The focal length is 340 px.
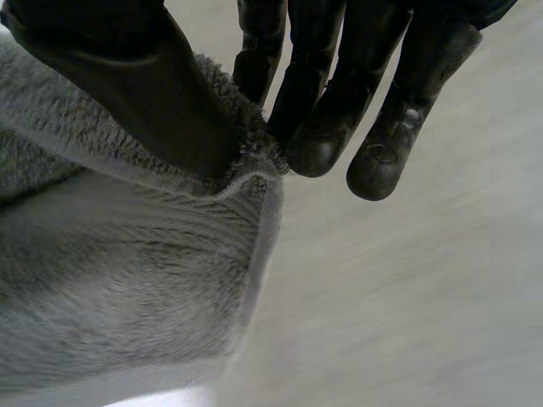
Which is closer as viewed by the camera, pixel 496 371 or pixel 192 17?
pixel 496 371

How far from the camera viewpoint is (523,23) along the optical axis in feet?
1.639

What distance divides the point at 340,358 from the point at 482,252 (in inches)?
10.61

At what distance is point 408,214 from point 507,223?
0.135 metres

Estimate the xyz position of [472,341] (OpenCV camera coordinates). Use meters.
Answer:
(0.291, 0.200, 0.484)

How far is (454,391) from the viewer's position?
0.485 metres

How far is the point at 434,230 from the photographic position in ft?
1.677

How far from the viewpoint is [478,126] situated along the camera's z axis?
1.658 feet

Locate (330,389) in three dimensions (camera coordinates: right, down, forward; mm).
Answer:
(94, 297, 535)

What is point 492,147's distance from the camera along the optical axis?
497mm

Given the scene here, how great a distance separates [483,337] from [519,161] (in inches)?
10.22

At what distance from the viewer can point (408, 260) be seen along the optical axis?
0.518m

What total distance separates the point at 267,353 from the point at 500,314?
35.9 cm

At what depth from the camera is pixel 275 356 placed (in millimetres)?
566

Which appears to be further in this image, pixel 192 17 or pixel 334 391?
pixel 192 17

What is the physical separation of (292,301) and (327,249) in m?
0.106

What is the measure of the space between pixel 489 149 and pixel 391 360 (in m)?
0.351

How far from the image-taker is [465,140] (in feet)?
1.672

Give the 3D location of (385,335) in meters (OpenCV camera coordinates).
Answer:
(0.175, 0.204, 0.519)

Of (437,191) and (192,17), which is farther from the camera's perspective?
(192,17)

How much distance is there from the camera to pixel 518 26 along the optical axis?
1.644 ft
